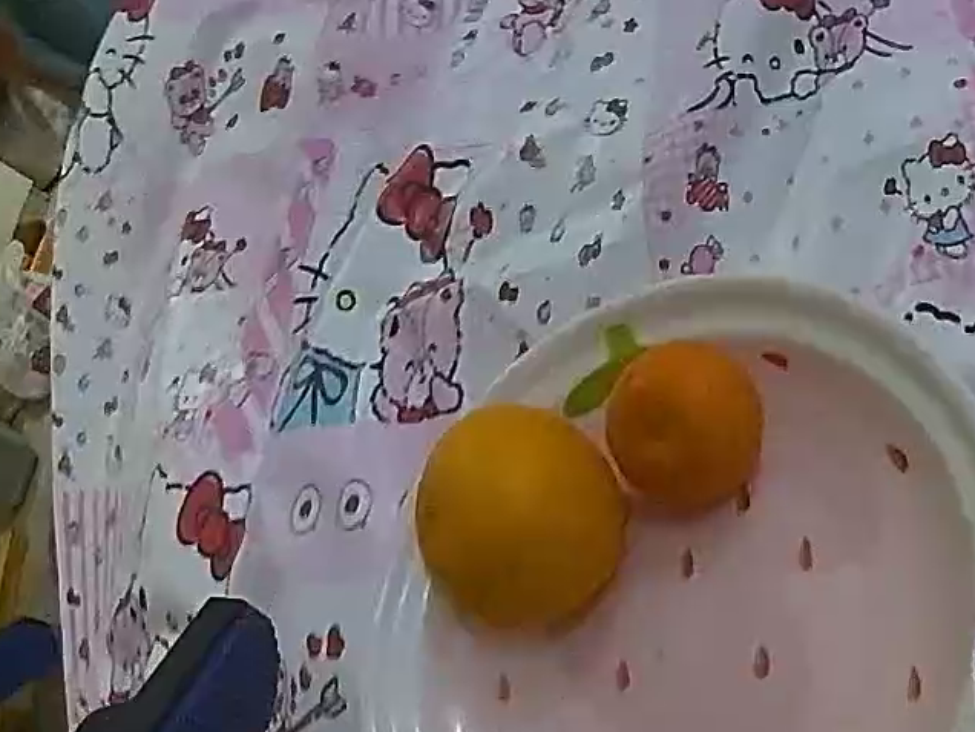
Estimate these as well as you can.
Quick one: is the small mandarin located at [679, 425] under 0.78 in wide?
no
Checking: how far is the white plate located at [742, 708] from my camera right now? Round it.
9 in
